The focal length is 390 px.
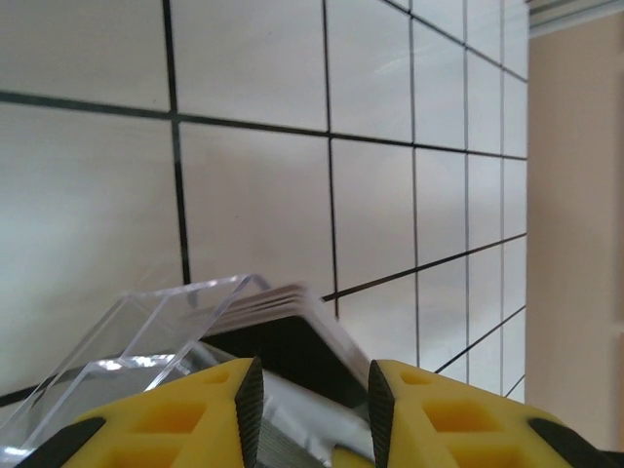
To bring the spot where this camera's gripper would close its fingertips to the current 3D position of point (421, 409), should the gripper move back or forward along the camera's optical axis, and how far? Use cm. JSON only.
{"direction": "back", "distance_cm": 2.7}

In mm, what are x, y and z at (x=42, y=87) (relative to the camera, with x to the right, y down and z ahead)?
(-93, -52, 132)

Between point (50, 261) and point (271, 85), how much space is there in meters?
0.132

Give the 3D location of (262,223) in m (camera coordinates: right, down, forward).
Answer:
(-0.025, -0.007, 0.203)

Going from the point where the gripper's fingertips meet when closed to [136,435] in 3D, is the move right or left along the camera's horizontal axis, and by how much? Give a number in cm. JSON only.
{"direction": "left", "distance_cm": 2.9}

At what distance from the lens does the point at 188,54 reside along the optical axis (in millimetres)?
169

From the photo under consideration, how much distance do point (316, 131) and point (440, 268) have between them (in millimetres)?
188

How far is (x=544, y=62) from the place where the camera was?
1.769ft

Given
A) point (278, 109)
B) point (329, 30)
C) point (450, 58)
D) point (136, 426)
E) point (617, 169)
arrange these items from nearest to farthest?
point (136, 426) → point (278, 109) → point (329, 30) → point (450, 58) → point (617, 169)

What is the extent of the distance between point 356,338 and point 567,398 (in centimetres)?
47.0

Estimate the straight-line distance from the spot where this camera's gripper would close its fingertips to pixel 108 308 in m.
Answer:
0.098

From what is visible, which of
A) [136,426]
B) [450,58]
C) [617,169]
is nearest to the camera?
[136,426]

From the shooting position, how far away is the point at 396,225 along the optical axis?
293 millimetres

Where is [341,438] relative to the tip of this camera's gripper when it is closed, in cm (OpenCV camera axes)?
(0.8, 2.7, 2.3)

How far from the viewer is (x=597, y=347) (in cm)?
52.0

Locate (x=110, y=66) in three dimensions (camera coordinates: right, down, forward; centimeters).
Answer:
(-7.7, -6.5, 14.7)

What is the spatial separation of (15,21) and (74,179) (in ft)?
0.174

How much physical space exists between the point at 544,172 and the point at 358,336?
44.4cm

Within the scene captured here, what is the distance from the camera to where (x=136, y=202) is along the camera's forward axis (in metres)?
0.156

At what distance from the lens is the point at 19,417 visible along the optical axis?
0.129 m

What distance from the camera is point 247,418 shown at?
80 millimetres

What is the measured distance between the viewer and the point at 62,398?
0.135 metres

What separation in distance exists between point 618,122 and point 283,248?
1.712 feet

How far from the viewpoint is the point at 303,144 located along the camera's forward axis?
221 mm

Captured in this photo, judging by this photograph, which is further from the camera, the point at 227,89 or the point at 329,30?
the point at 329,30

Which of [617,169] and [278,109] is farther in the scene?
[617,169]

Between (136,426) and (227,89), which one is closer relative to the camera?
(136,426)
